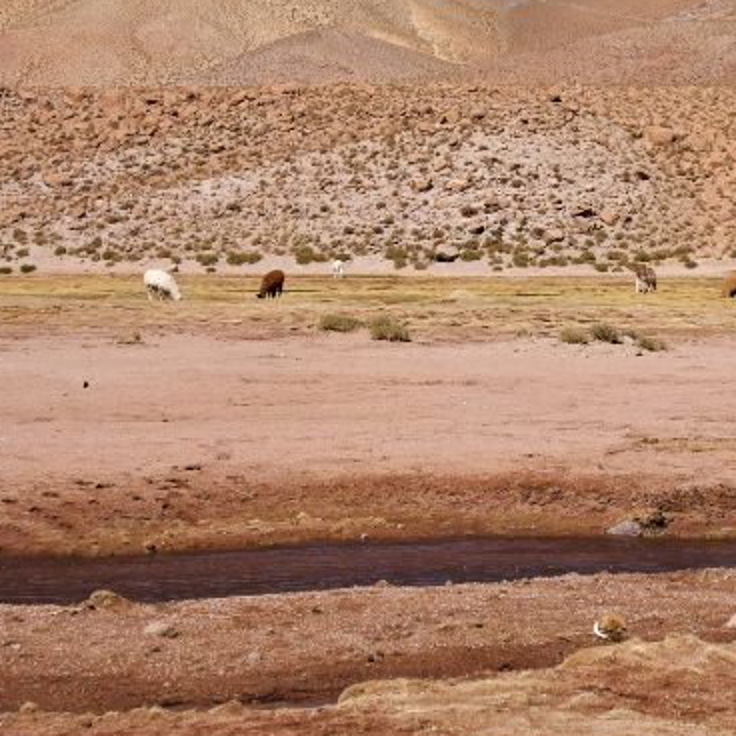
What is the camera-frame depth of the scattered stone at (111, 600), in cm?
1085.9
